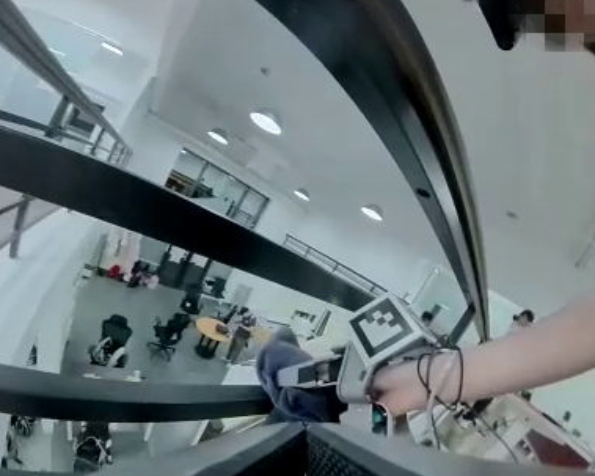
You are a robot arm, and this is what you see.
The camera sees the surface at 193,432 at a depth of 324 cm.
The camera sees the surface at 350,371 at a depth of 24 cm.
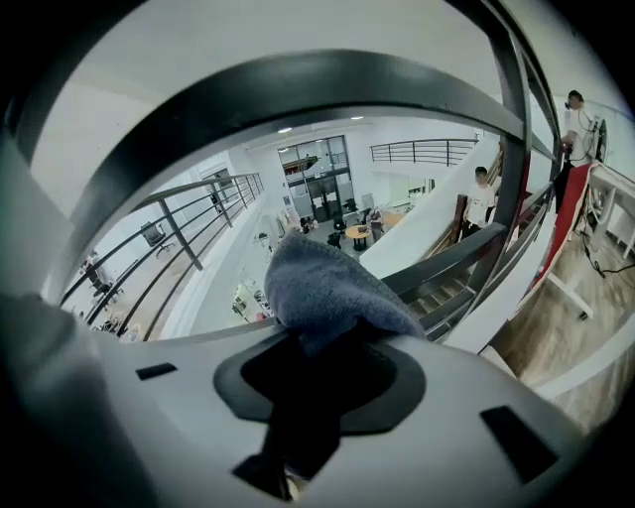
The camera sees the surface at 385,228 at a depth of 609 cm.
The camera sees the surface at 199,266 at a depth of 154 cm.
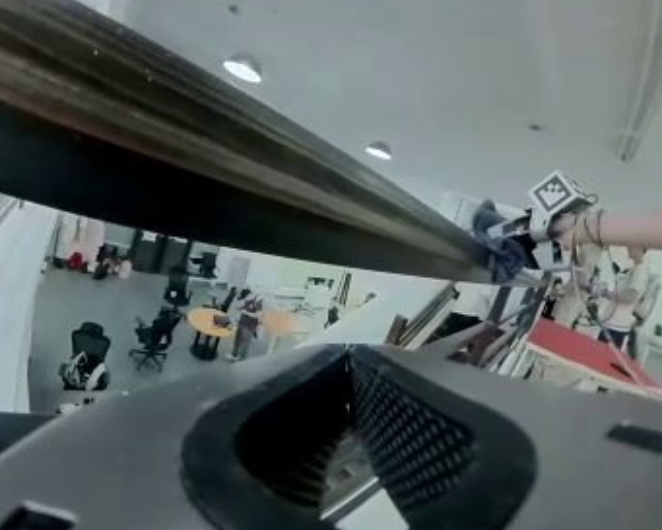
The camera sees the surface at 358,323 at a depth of 386 cm.
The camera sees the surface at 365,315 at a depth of 396 cm.
